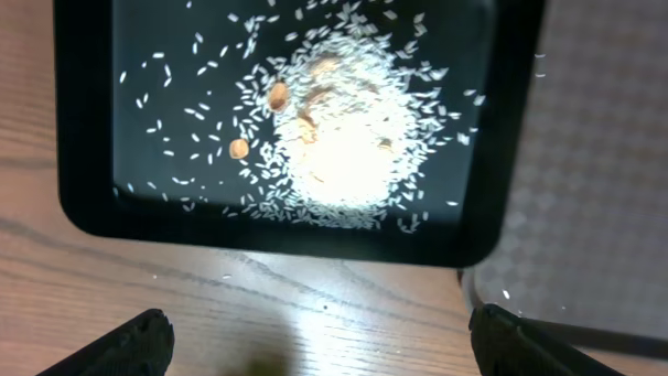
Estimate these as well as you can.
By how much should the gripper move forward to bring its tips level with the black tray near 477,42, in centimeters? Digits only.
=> 18.9
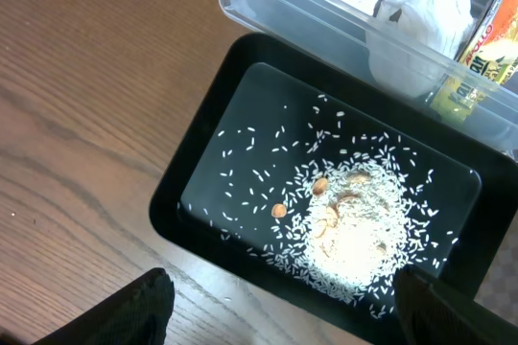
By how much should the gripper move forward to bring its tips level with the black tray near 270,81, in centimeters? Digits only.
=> 22.9
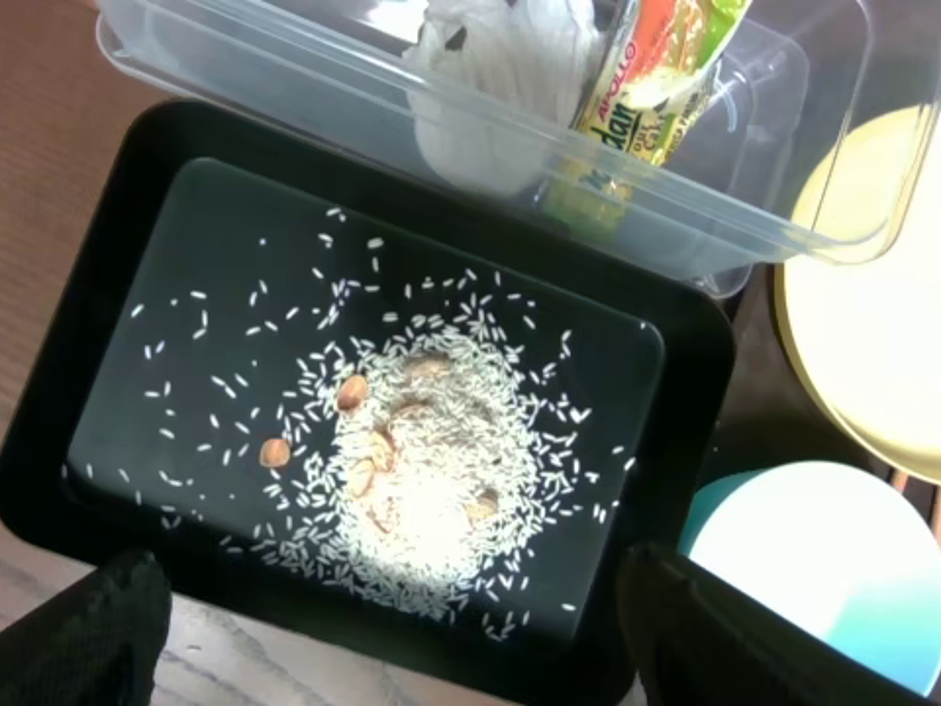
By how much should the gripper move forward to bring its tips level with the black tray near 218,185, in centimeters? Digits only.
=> 22.6
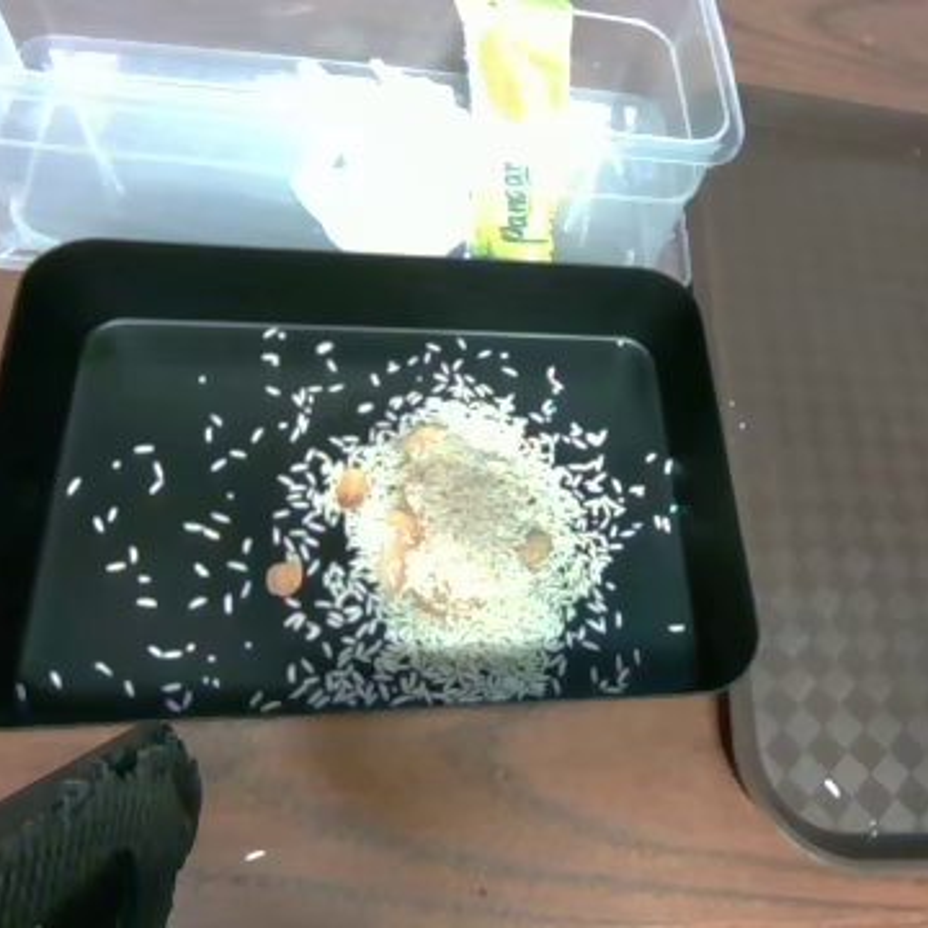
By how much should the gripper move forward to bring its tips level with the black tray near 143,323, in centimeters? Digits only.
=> 27.5
